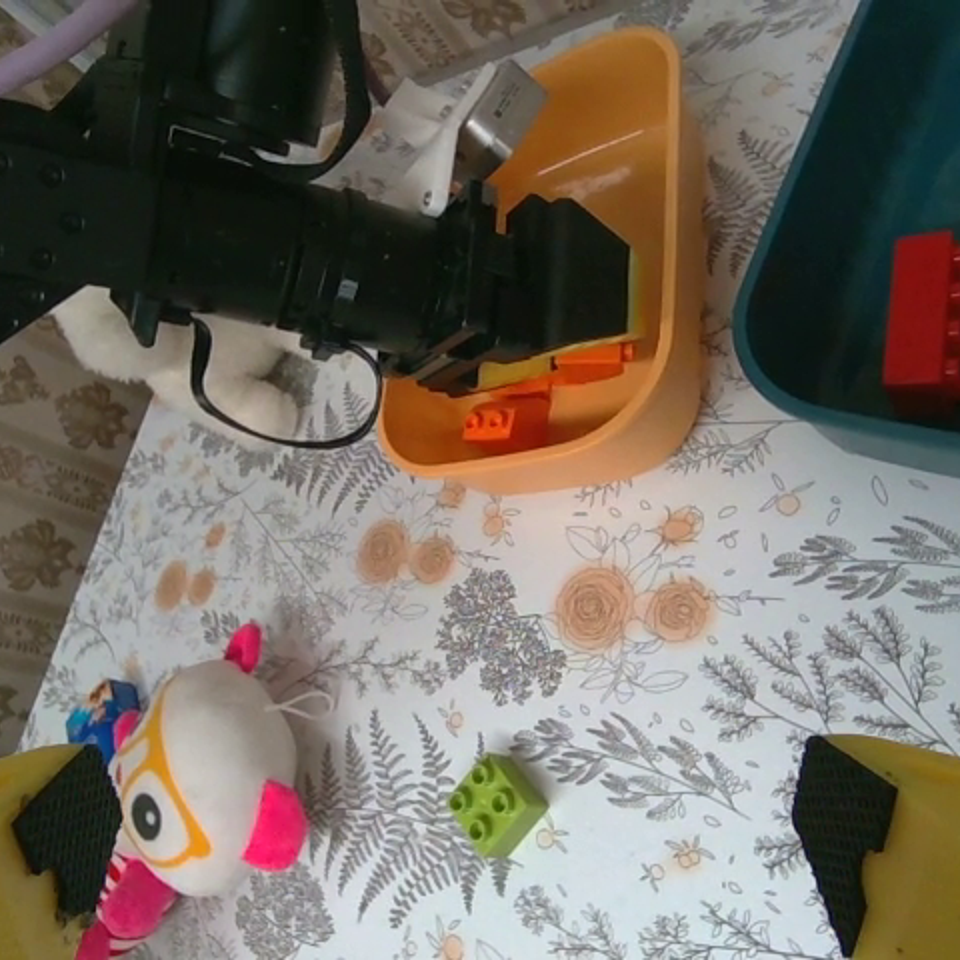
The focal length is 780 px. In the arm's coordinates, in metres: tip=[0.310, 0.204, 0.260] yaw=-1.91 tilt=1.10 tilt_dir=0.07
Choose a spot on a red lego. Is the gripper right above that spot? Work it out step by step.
Red lego: at (933, 281)
Spot straight below the gripper: (894, 862)
Gap right in the picture ≈ 0.073 m
Gap up in the picture ≈ 0.190 m
Picture right, in the arm's axes = (cos(yaw), sin(yaw)) = (cos(-1.91), sin(-1.91)) = (-0.333, -0.943)
Picture up, in the arm's axes = (-sin(yaw), cos(yaw)) = (0.943, -0.333)
Move = gap right × picture right + gap up × picture up = 0.073 × (-0.333, -0.943) + 0.190 × (0.943, -0.333) = (0.155, -0.132) m
Goal = tip + move = (0.310, 0.204) + (0.155, -0.132) = (0.465, 0.072) m
Distance to move = √(0.155² + (-0.132)²) = 0.204 m
Lined up (within 0.02 m)? 0.204 ≥ 0.02, so no
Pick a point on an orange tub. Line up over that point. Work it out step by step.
Orange tub: at (613, 145)
Spot straight below the gripper: (894, 862)
Gap right in the picture ≈ -0.044 m
Gap up in the picture ≈ 0.379 m
Picture right, in the arm's axes = (cos(yaw), sin(yaw)) = (cos(-1.91), sin(-1.91)) = (-0.333, -0.943)
Picture up, in the arm's axes = (-sin(yaw), cos(yaw)) = (0.943, -0.333)
Move = gap right × picture right + gap up × picture up = -0.044 × (-0.333, -0.943) + 0.379 × (0.943, -0.333) = (0.372, -0.085) m
Goal = tip + move = (0.310, 0.204) + (0.372, -0.085) = (0.682, 0.119) m
Distance to move = √(0.372² + (-0.085)²) = 0.382 m
Lined up before moving (within 0.02 m)? 0.382 ≥ 0.02, so no
